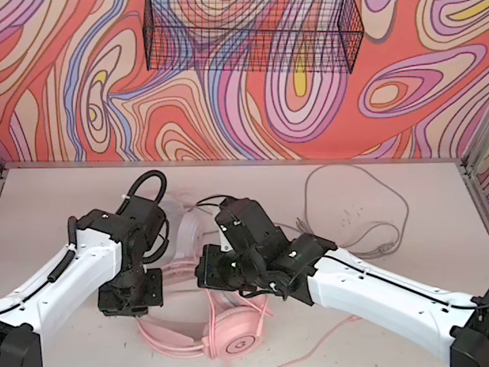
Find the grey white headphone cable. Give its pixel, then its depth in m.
(407, 217), 1.141 m
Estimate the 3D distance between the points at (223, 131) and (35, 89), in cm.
44.2
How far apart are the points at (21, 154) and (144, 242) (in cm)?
71.5
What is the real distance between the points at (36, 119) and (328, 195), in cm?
71.5
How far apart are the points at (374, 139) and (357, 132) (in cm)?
5.1
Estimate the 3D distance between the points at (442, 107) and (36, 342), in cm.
107.4
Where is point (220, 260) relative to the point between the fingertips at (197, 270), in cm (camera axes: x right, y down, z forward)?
3.8, -2.7, -9.6
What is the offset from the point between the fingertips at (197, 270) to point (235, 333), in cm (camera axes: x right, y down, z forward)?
6.3, 9.2, -7.1
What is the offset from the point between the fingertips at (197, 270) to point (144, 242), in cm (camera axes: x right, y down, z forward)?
-6.7, -5.9, -17.8
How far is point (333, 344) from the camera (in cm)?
94.4
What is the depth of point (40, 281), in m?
0.54
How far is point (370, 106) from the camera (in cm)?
117.8
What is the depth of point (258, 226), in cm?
66.7
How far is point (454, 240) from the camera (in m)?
1.10
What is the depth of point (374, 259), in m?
1.06
